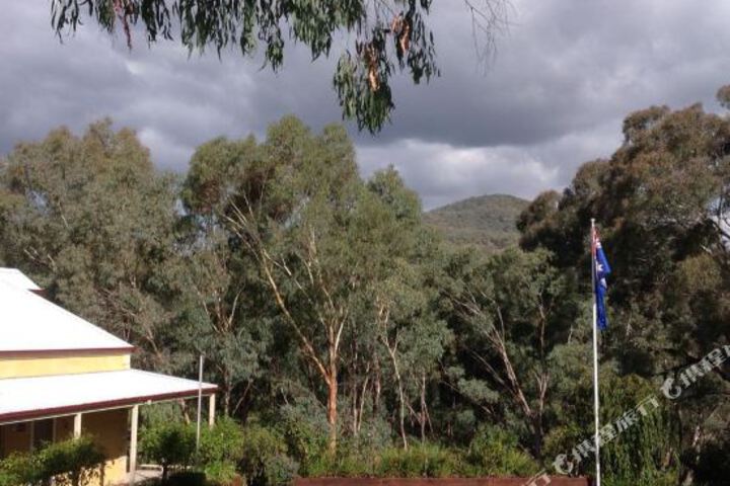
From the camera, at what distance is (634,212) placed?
67.7 feet

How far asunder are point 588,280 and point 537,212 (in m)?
6.25

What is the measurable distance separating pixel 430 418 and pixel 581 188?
10.8 meters

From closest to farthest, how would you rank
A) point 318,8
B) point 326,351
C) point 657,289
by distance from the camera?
point 318,8 < point 657,289 < point 326,351

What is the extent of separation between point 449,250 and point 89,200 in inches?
539

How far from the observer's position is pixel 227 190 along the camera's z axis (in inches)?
1075

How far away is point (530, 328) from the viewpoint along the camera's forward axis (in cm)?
2900

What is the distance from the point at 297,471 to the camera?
18.2 metres

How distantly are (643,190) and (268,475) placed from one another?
12083 mm

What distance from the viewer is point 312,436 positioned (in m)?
19.7

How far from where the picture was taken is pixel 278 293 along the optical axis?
92.2 feet

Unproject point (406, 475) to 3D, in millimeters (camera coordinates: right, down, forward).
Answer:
(852, 4827, 16188)

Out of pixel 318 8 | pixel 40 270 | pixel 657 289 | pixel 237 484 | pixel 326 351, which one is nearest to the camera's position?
pixel 318 8

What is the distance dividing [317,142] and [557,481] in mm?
14629

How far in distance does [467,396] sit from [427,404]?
10.00 feet

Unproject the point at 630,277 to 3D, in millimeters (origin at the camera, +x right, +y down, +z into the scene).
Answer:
(8697, 1147, 25594)

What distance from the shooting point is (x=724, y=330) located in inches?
785

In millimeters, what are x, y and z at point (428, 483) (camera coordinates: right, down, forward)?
(1271, 4829, 15648)

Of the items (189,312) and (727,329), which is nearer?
(727,329)

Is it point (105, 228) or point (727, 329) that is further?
point (105, 228)

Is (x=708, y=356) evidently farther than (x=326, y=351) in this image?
No

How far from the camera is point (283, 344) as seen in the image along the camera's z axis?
29797mm

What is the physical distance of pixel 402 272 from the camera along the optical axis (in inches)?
1008
